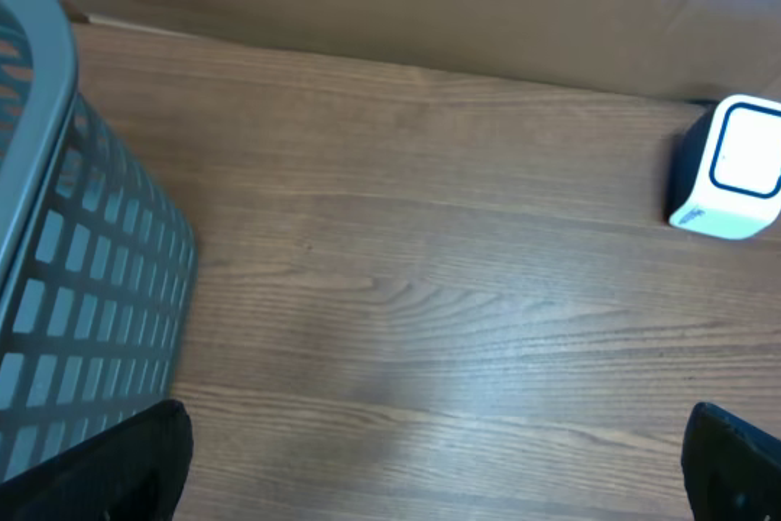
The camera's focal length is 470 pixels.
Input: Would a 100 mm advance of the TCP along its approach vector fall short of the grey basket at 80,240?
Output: Yes.
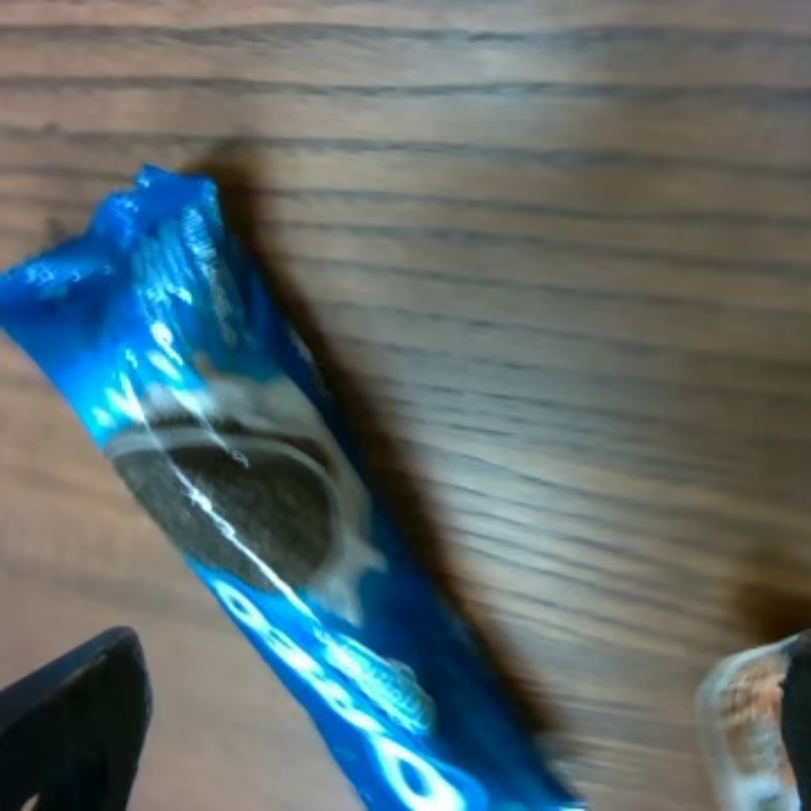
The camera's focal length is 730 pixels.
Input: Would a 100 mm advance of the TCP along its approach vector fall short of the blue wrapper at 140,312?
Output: No.
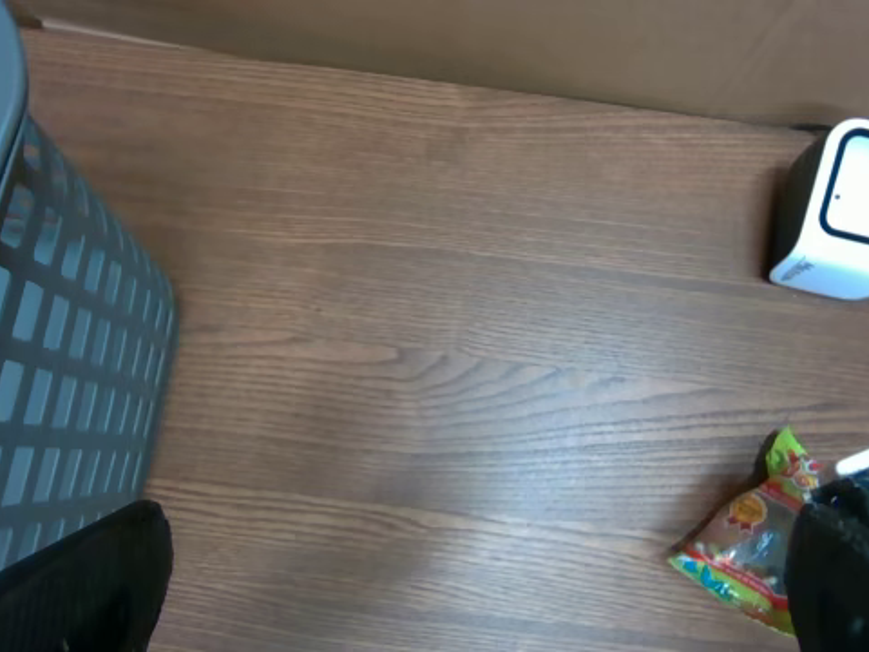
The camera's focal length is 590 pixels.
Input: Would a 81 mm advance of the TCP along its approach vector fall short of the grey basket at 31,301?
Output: Yes.
